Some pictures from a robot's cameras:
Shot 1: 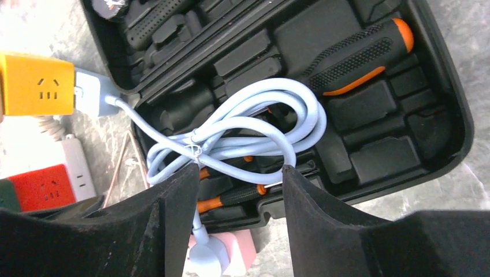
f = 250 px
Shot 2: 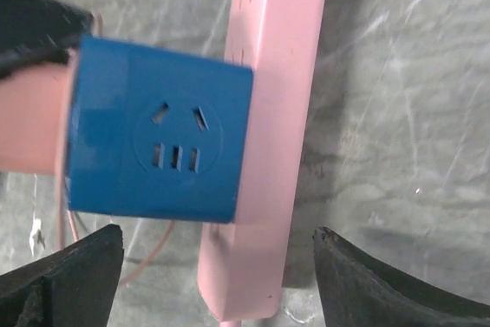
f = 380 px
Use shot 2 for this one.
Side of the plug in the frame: left.
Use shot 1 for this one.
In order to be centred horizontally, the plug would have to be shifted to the right.
